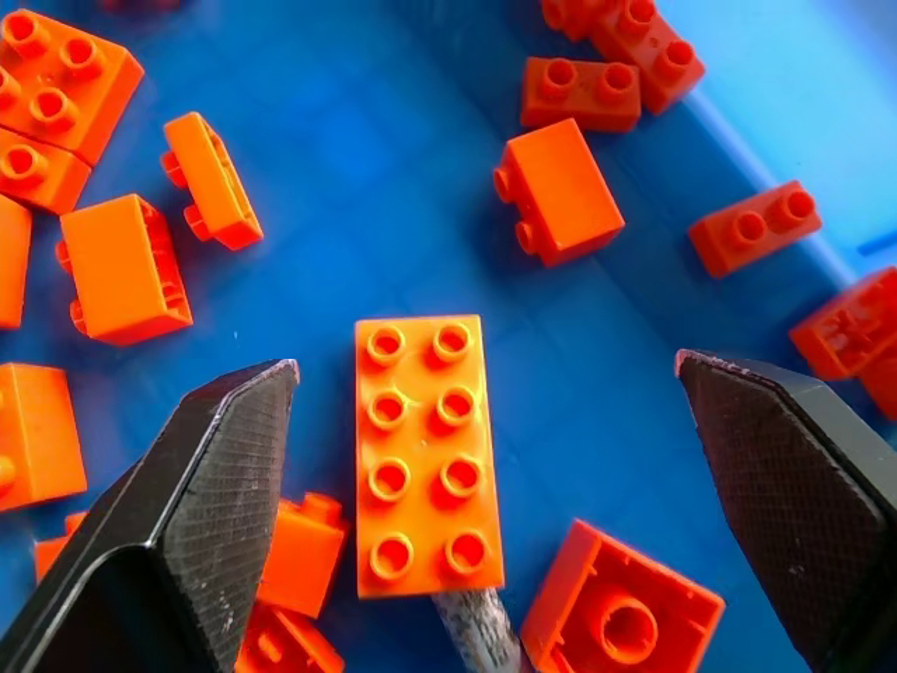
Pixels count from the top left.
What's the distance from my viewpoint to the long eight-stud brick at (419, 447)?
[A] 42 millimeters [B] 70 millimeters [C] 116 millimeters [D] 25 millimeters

C

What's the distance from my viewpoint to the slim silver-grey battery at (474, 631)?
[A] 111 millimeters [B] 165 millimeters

A

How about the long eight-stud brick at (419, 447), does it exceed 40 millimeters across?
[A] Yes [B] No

B

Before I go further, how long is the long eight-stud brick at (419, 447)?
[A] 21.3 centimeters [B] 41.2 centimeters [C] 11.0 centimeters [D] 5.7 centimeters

D

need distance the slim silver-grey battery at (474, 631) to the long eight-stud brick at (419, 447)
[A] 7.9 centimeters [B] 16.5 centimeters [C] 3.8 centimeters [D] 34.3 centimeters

C

